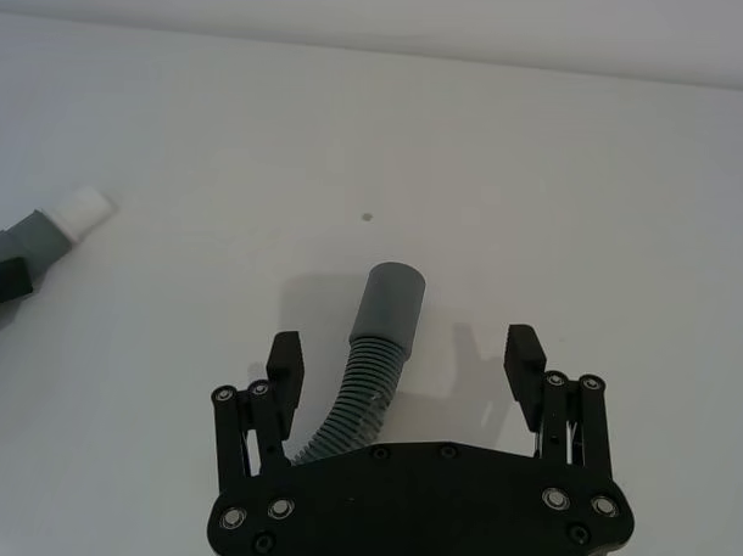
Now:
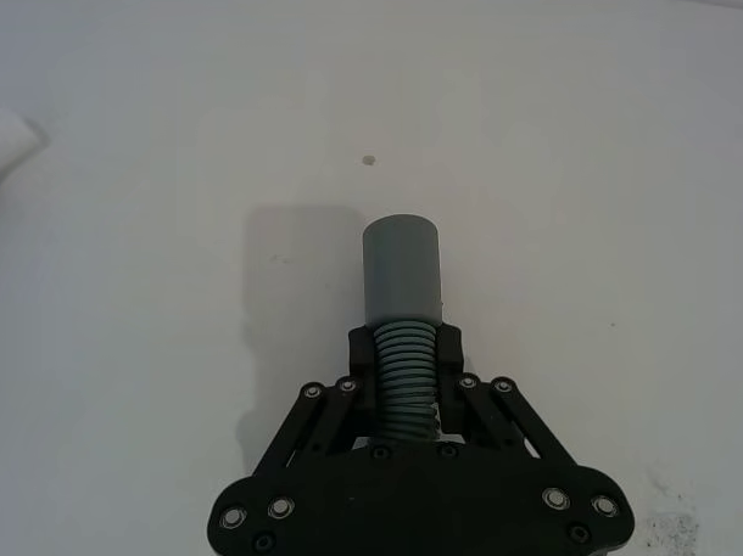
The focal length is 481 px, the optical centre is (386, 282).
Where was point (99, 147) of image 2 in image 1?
[158, 214]
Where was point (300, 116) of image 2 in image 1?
[315, 185]
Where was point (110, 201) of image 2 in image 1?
[166, 255]
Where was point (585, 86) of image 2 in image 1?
[546, 155]
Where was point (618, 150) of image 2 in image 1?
[573, 205]
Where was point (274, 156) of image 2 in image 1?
[294, 217]
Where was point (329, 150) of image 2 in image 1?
[338, 211]
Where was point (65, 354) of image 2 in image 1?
[131, 373]
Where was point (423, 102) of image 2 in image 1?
[413, 172]
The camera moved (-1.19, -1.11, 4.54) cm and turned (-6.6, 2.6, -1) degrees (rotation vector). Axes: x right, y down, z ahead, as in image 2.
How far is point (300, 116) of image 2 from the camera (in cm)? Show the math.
Match in image 1: (315, 185)
Lens distortion: small
Corrected for the turn = (315, 185) rotated by (6.6, -2.6, 1) degrees = (292, 123)
Disparity in x = 292 − 300 = -8 px, too small to triangulate
Depth ≈ 21.3 cm
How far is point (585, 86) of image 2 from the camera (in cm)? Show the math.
Match in image 1: (546, 155)
Lens distortion: small
Corrected for the turn = (546, 155) rotated by (6.6, -2.6, 1) degrees = (530, 99)
Disparity in x = 530 − 585 = -55 px
Pixels from centre = 530 − 386 = 144 px
Depth = (focal length × move right − pixels from centre × move ahead) ÷ disparity = (481 × (-1.19) − 144 × 4.54) ÷ (-55) = (-572.39 − 653.76) ÷ (-55) = -1226.15 ÷ (-55) = 22.3 cm
